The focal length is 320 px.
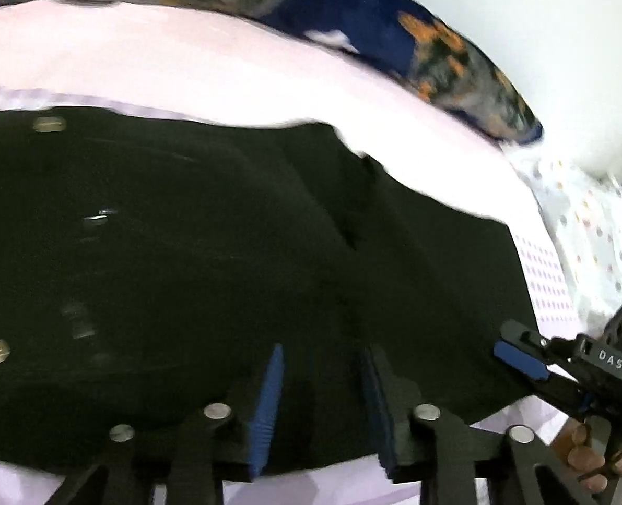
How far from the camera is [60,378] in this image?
0.097 meters

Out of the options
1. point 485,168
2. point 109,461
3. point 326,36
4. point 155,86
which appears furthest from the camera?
point 485,168

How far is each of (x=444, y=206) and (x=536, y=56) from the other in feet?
1.884

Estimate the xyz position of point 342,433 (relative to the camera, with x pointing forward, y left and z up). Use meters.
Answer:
(0.150, -0.016, -0.096)

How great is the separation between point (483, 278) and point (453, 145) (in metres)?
0.249

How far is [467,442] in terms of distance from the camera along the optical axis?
61 millimetres

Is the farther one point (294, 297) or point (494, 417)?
point (494, 417)

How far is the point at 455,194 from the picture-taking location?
365 millimetres

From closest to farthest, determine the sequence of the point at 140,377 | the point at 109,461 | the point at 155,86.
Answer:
1. the point at 109,461
2. the point at 140,377
3. the point at 155,86

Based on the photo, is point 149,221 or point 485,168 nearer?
point 149,221

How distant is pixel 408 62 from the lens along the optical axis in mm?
404

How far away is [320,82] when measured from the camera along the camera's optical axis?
0.331m

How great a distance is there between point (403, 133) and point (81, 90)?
34.9 centimetres

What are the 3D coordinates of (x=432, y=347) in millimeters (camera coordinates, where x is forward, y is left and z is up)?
(215, -88, -68)

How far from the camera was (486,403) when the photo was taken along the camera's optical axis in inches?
8.25

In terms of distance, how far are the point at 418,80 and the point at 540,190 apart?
61.0 cm

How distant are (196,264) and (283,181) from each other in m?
0.078

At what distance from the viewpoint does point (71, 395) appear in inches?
3.78

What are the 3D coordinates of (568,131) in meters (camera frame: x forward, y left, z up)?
(0.691, -0.773, 0.380)

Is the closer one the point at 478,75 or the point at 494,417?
the point at 494,417

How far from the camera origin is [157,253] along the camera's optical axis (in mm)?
150

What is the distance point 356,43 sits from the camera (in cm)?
37.2

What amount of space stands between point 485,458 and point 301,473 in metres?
0.106
